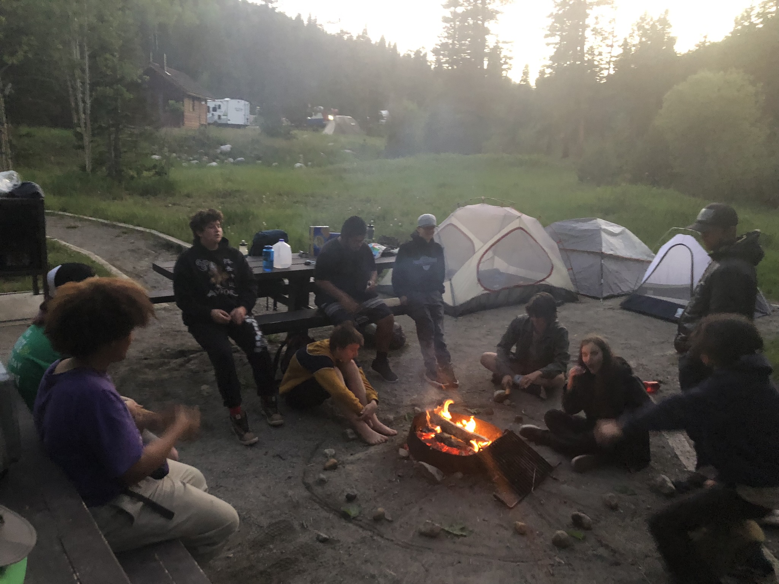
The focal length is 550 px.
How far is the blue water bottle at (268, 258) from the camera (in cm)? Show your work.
Endpoints: (268, 245), (268, 272)
Real span ≈ 26.6 cm
Span in pixels = 272 - 245 = 27 px
Depth = focal length × real span / span in pixels = 550 × 26.6 / 27 = 541.9 cm
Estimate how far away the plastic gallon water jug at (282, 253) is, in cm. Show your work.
Endpoints: (281, 238), (282, 268)
Real span ≈ 29.7 cm
Span in pixels = √((282 - 281)² + (268 - 238)²) = 30 px
Depth = focal length × real span / span in pixels = 550 × 29.7 / 30 = 544.5 cm
